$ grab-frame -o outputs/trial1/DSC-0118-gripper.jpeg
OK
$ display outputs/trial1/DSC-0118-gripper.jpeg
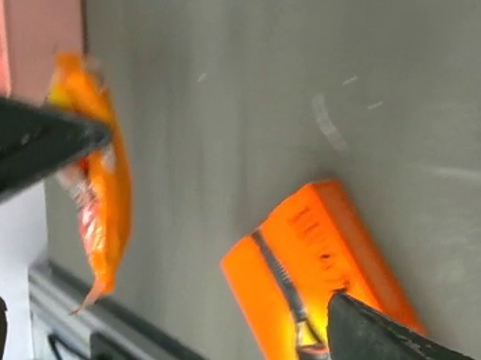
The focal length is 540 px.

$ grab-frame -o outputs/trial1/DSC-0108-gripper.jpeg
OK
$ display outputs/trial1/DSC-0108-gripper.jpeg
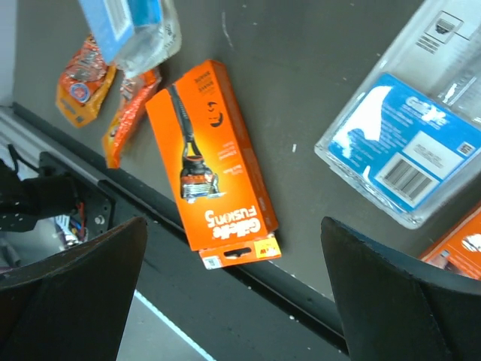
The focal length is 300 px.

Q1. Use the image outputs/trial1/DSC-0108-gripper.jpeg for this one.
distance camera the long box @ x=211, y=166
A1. I'd estimate 11.7 inches.

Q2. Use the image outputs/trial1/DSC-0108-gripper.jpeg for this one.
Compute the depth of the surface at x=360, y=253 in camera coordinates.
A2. I'd say 4.0 inches.

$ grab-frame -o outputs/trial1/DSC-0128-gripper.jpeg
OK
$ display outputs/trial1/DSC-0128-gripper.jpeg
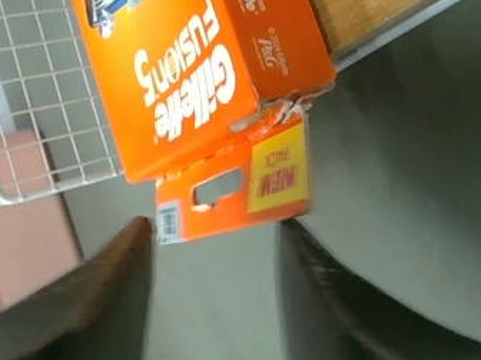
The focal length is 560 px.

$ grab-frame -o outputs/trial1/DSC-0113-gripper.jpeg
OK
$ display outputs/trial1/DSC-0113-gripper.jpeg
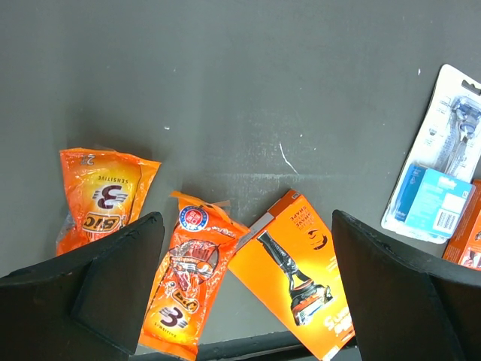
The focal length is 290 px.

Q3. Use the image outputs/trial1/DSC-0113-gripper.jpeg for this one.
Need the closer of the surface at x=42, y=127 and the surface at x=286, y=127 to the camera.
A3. The surface at x=42, y=127 is the nearer one.

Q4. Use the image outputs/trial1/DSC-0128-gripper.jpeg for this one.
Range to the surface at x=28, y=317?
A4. Depth: 3.2 inches.

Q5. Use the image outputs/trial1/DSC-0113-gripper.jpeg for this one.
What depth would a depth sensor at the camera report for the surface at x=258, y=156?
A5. Close to 11.3 inches.

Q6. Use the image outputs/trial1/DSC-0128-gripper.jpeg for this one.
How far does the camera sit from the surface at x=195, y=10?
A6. 5.3 inches, roughly.

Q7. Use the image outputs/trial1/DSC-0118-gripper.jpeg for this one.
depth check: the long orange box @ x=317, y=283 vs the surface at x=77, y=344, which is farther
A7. The surface at x=77, y=344 is the more distant one.

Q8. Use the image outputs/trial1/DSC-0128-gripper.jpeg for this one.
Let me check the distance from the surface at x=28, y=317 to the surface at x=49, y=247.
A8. Roughly 16.8 inches in a straight line.

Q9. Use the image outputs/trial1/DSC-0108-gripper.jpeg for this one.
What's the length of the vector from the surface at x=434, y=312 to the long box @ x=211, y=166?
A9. That's roughly 9.8 inches.

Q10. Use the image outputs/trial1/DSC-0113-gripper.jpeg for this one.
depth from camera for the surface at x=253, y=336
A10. Depth: 13.0 inches.

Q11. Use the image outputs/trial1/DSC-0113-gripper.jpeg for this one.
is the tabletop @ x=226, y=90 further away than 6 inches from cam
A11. Yes.

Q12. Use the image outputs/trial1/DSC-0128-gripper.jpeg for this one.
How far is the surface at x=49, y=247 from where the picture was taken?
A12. It's 19.1 inches away.

